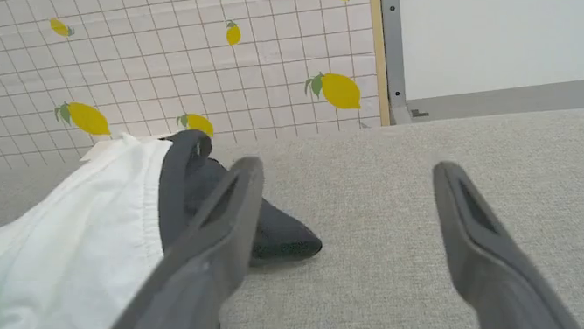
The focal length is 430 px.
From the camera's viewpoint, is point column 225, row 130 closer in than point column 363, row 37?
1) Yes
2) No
2) No
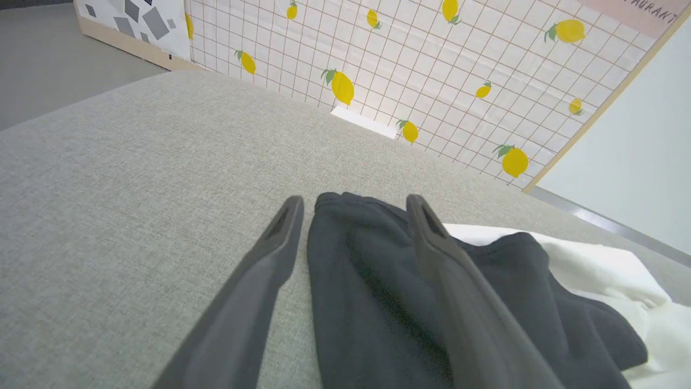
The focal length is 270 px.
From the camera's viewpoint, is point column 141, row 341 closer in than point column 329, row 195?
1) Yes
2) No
1) Yes
